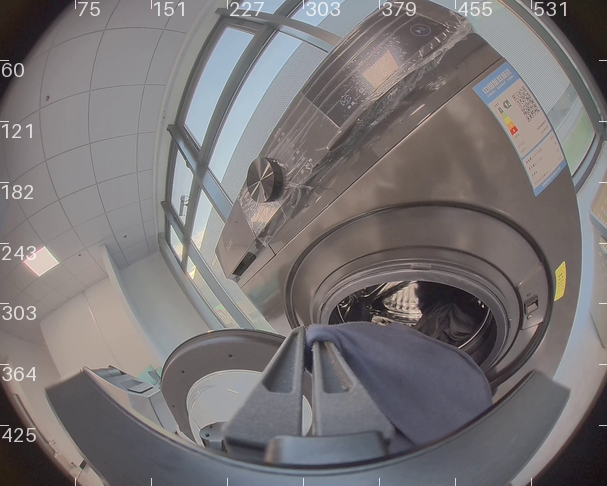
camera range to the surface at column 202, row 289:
3083 mm
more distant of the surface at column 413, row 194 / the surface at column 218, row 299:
The surface at column 218, row 299
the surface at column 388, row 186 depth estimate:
141 mm
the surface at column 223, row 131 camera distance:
1205 mm
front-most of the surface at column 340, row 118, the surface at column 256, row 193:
The surface at column 340, row 118
